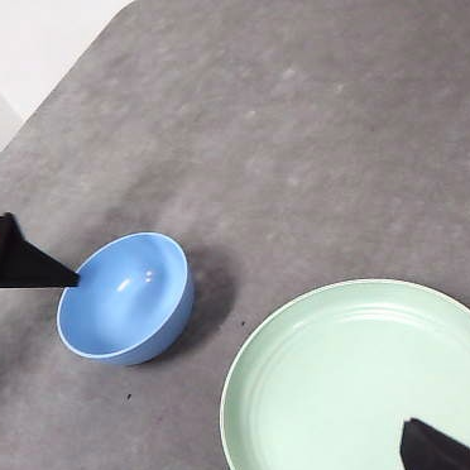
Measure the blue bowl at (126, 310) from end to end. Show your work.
Real span ≈ 12.8 cm
Endpoints: (91, 357), (171, 238)
Apparent span = √((171 − 91)² + (357 − 238)²) = 143 px
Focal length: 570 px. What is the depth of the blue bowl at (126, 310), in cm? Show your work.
Distance from the camera = focal length × real span ÷ apparent span = 570 × 12.8 ÷ 143 = 51.0 cm
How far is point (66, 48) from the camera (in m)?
1.043
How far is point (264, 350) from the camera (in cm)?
45.1
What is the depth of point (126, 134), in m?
0.748
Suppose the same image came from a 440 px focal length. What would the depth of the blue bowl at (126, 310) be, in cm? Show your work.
Distance from the camera = focal length × real span ÷ apparent span = 440 × 12.8 ÷ 143 = 39.4 cm
